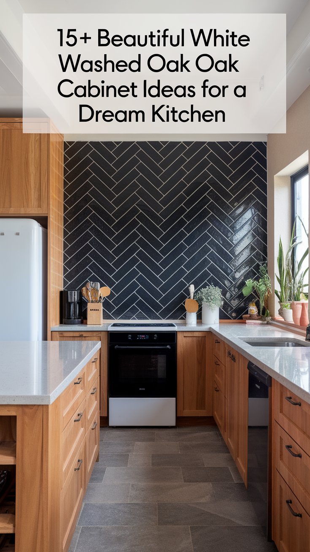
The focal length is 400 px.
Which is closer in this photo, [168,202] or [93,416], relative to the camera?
[93,416]

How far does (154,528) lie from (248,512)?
0.53 metres

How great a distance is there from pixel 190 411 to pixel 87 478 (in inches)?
58.6

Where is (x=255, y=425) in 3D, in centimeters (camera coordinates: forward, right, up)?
(205, 52, -78)

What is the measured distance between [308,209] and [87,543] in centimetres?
255

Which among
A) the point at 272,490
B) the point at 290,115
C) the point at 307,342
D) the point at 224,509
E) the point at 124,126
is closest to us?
the point at 272,490

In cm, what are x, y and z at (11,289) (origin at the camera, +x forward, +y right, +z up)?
(333, -121, -11)

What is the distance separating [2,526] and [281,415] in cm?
115

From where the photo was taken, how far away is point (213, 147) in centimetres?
405

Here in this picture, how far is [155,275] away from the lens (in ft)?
13.2

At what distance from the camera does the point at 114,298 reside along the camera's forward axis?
13.2 feet

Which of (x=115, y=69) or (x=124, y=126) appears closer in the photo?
(x=115, y=69)

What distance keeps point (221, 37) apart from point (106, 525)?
326cm

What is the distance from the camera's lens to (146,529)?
2011mm

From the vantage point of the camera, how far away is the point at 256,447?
203cm

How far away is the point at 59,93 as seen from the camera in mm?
3589

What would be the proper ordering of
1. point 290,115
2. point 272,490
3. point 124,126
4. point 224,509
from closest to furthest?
point 272,490, point 224,509, point 290,115, point 124,126

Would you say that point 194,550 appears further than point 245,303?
No

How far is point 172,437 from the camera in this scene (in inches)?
129

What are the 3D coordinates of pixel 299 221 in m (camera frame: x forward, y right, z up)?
(3.66, 1.33, 0.51)

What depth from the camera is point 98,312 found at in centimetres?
377

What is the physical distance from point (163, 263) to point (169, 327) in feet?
2.54

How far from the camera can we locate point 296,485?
149cm
